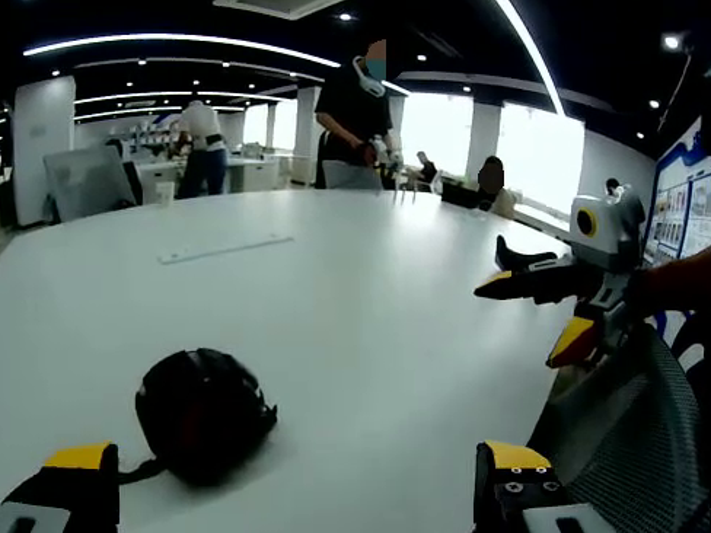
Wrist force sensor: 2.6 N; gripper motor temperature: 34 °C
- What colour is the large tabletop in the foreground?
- The large tabletop is white.
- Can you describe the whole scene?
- The view looks across a big table in an open office, with a dark rounded object near the front and a long thin strip lying further back. Several people are standing or sitting around the room, and another hand-held gripper reaches in from the right. Bright windows and long strip lights stand out against a dark ceiling.
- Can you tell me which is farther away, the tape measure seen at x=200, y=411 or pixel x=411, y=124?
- Pixel x=411, y=124
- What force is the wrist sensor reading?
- The wrist force sensor reads 2.6 N.
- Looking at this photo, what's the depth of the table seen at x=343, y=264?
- 0.59 metres
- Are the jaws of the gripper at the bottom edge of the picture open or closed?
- Wide open
